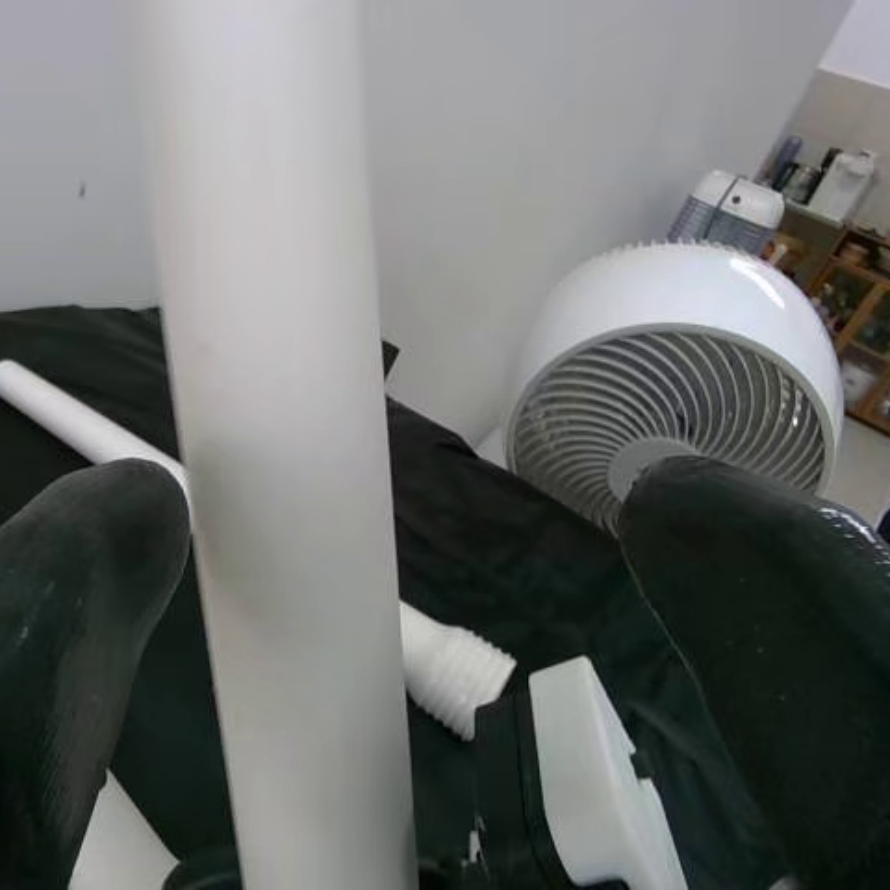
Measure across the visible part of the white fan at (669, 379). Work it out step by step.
Real size: about 28.6 cm
Opposite edges: (512, 412), (832, 345)
Apparent size = sqrt((832 - 512)^2 + (412 - 345)^2) = 327 px
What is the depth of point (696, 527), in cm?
8.5
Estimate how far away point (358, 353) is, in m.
0.103
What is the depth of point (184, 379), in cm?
10.1
